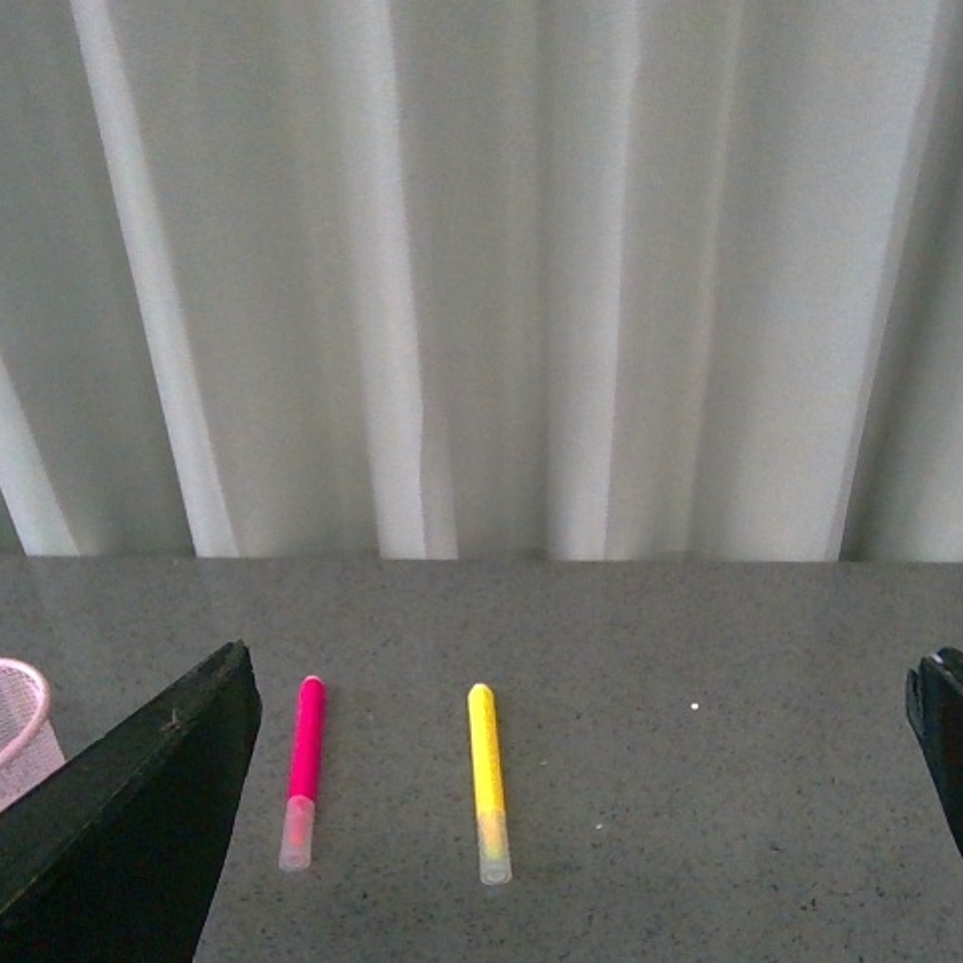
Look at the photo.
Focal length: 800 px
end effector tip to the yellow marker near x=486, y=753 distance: 37.5 centimeters.
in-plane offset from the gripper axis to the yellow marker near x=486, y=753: 2.0 centimeters to the left; 28.6 centimeters down.
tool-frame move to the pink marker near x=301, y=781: 12.2 centimeters to the left; 28.9 centimeters down; 22.4 centimeters forward.
